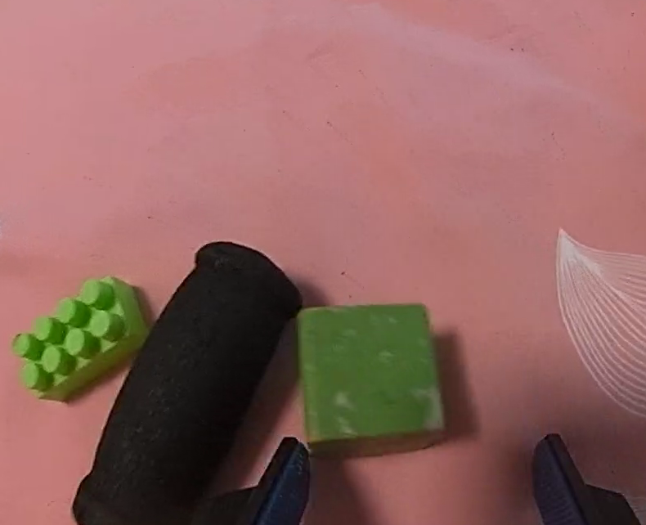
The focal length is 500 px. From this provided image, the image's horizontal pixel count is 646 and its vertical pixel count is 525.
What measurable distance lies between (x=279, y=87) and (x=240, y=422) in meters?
0.12

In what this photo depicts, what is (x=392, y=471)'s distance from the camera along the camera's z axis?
0.12m

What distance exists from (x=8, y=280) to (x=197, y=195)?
8.9 centimetres

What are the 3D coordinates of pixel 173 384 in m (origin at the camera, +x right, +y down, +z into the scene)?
(-0.037, 0.029, 0.117)

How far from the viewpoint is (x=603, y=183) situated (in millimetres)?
135

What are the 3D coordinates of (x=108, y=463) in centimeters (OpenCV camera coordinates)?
(-5.6, 4.7, 11.1)

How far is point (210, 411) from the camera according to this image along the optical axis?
11.7cm

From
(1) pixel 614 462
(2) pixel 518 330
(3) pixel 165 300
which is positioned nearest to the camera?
(1) pixel 614 462

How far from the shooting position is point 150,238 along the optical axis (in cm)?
16.4

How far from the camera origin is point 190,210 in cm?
16.5

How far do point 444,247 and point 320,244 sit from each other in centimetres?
3.6

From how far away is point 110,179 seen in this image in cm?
18.2

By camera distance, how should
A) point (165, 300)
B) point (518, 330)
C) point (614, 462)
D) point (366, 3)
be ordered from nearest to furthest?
point (614, 462) < point (518, 330) < point (165, 300) < point (366, 3)

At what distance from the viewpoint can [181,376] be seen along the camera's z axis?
0.12 m

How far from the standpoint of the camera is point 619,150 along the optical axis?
0.454 ft

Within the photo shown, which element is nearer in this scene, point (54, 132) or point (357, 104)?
point (357, 104)

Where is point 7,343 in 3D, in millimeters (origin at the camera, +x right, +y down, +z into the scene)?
(-122, 25, 162)

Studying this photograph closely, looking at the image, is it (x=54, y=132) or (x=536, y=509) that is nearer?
(x=536, y=509)

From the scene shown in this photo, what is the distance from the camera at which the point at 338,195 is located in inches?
6.07

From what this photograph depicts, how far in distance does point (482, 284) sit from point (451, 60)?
8.9 cm

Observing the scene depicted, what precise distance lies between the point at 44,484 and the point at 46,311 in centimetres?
5.9

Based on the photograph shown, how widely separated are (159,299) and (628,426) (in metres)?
0.14
